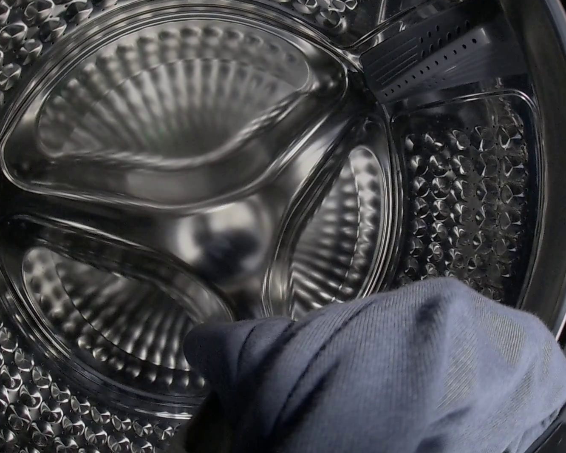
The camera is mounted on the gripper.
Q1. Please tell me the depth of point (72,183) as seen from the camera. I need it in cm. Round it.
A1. 14

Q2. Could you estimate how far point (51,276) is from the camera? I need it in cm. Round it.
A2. 15

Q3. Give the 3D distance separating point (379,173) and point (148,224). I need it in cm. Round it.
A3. 29

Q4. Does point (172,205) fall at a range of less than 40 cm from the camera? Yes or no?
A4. Yes.

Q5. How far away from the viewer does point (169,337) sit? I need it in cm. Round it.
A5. 18

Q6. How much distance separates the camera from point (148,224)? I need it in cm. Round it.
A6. 17

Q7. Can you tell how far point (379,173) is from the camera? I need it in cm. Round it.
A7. 29

